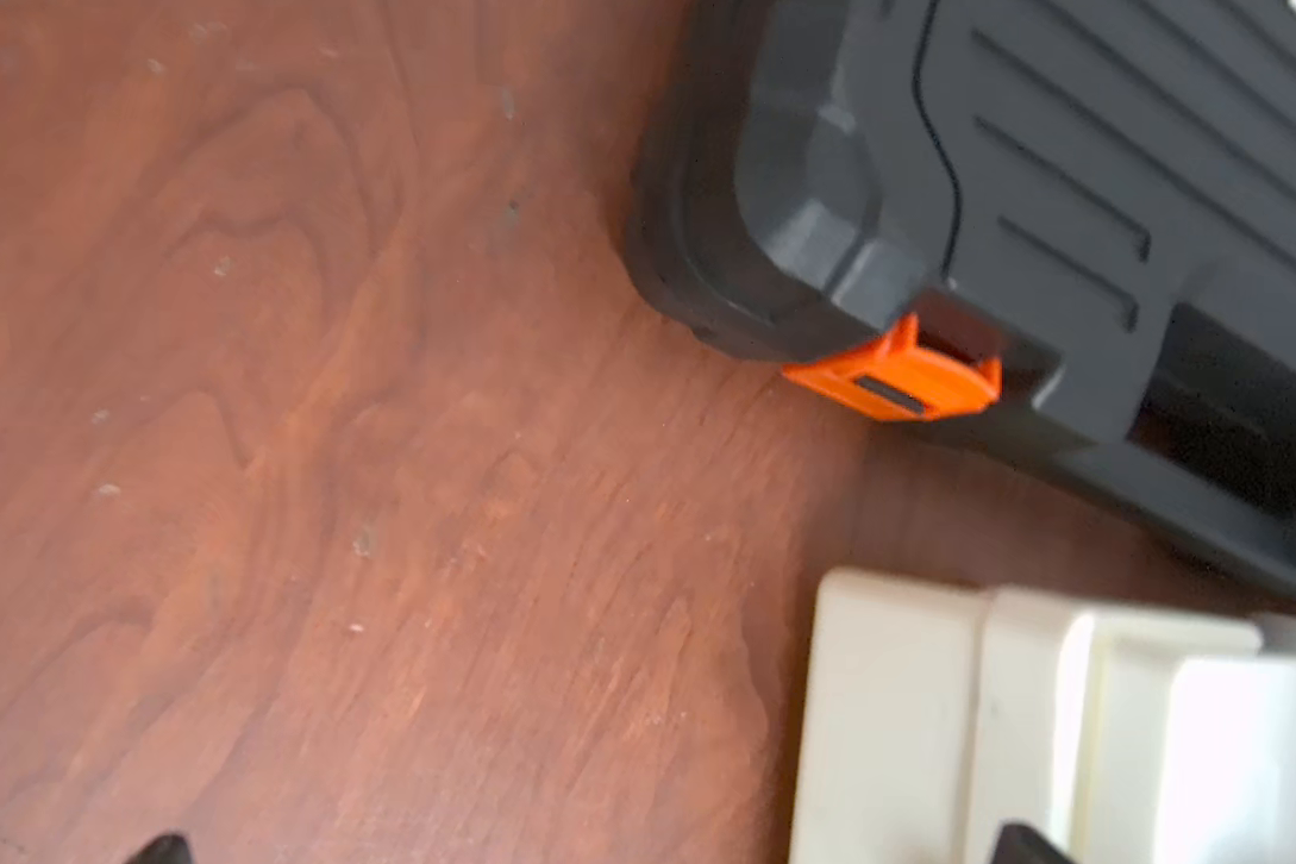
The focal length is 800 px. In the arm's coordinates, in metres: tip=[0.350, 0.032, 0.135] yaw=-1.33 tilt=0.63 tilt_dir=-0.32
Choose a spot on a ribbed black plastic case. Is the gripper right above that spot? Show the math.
Ribbed black plastic case: pixel (1266, 160)
Going straight down, the gripper lands at: (433, 628)
Offset right in the picture ~ 0.203 m
Offset up in the picture ~ 0.113 m
Picture right, in the arm's axes = (cos(yaw), sin(yaw)) = (cos(-1.33), sin(-1.33)) = (0.238, -0.971)
Picture up, in the arm's axes = (-sin(yaw), cos(yaw)) = (0.971, 0.238)
Move = offset right * picture right + offset up * picture up = 0.203 * (0.238, -0.971) + 0.113 * (0.971, 0.238) = (0.158, -0.170) m
Target = tip + move = (0.350, 0.032) + (0.158, -0.170) = (0.508, -0.138) m
Length of the move = sqrt(0.158**2 + (-0.170)**2) = 0.232 m
Lined up (within 0.02 m)? 0.232 >= 0.02, so no
